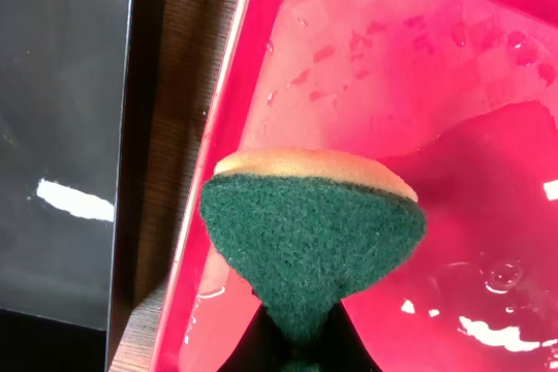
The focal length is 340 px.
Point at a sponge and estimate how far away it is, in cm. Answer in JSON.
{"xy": [313, 234], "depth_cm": 7.2}
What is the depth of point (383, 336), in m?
0.199
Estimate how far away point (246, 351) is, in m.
0.064
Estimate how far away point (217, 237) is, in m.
0.077
